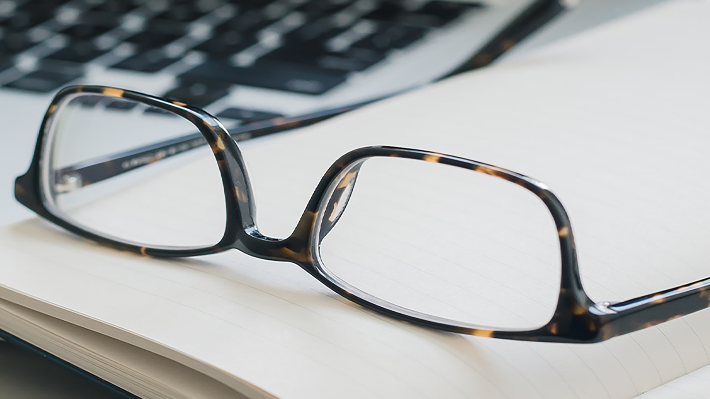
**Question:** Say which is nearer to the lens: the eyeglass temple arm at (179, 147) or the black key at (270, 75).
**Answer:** Of the eyeglass temple arm at (179, 147) and the black key at (270, 75), the shallower in depth is the eyeglass temple arm.

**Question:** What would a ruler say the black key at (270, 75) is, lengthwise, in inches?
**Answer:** The actual length of the black key at (270, 75) is close to 1.9 inches.

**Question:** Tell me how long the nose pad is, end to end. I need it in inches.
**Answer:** The overall length of the nose pad works out to 0.6 inches.

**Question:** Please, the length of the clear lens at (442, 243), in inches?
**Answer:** In the real world, the longest dimension of the clear lens at (442, 243) is about 1.9 inches.

